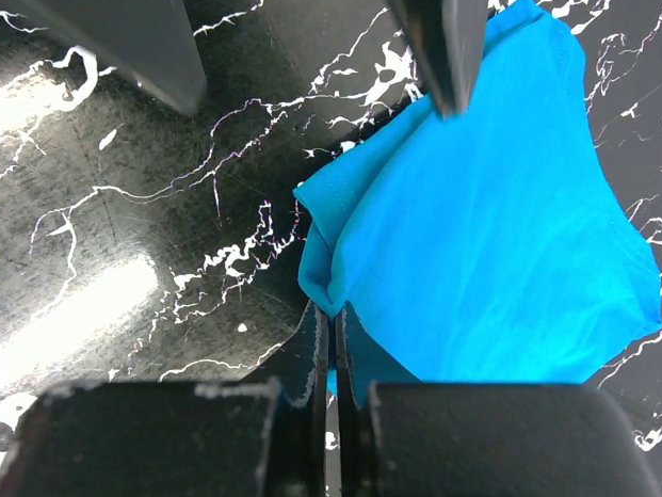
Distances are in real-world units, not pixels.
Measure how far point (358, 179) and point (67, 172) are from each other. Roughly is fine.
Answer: about 12 cm
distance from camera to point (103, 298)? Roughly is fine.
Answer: about 18 cm
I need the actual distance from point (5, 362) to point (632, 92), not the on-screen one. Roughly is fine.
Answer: about 38 cm
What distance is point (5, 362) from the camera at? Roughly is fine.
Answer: about 17 cm
